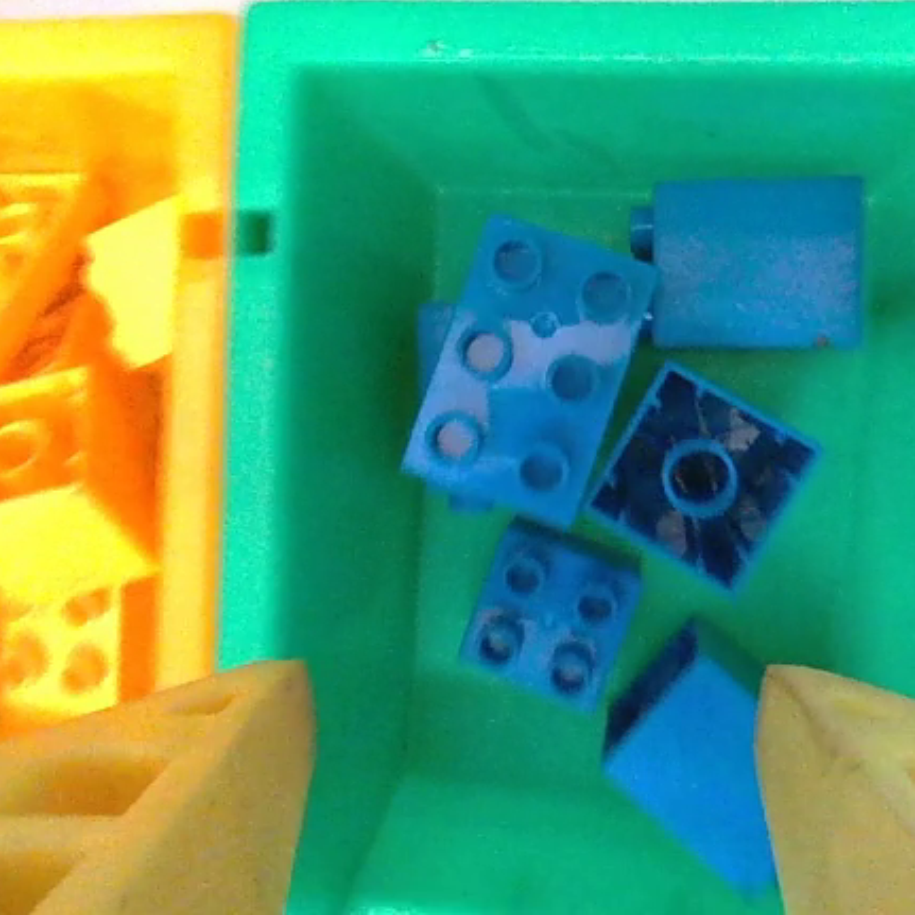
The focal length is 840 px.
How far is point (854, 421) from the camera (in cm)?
18.4
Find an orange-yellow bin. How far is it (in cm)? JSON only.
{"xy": [119, 102], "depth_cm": 14.3}
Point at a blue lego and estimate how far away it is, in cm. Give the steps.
Location: (701, 478)
Edge pixels: (625, 436), (775, 520)
Size in pixels = √((775 - 625)² + (520 - 436)²) = 172 px
Physical size ≈ 3.1 cm
Distance from the camera = focal length × physical size / size in pixels = 840 × 3.1 / 172 = 15.1 cm
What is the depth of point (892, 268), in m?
0.16
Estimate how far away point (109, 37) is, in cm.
13.1
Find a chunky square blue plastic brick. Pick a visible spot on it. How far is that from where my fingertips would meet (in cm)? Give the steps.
Where the fingertips would meet: at (536, 703), depth ≈ 9.4 cm
Chunky square blue plastic brick: at (536, 353), depth ≈ 14.4 cm
Ahead = object depth - fingertip depth = 14.4 - 9.4 = 5.0 cm
Right of the fingertips ≈ 0.1 cm
Down from the fingertips ≈ -4.3 cm
Distance = √(ahead² + right² + down²) = √(5.0² + 0.1² + (-4.3)²) = 6.6 cm
